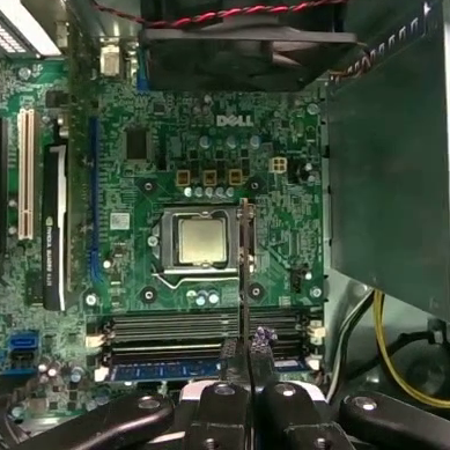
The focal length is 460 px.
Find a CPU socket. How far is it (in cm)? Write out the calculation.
Pixel: (197, 236)
Opposite edges: (196, 206), (196, 274)
Span in pixels = 274 - 206 = 68 px
Real span ≈ 4.7 cm
Distance from the camera = focal length × real span / span in pixels = 460 × 4.7 / 68 = 31.8 cm
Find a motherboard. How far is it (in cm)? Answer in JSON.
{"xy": [124, 198], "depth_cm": 32.0}
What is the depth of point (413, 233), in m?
0.224
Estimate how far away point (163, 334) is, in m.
0.315
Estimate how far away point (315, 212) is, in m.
0.333
